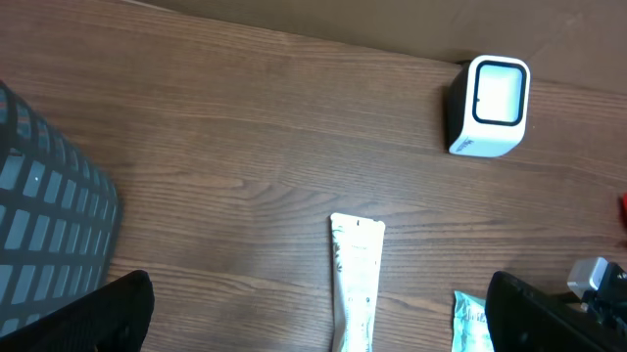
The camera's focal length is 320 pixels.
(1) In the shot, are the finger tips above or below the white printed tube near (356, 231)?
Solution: below
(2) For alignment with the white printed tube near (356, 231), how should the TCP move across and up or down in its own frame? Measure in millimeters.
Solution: right by 54, then down by 176
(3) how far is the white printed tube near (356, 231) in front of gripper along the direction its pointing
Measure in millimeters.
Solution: 274
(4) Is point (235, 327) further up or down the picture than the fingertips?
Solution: down
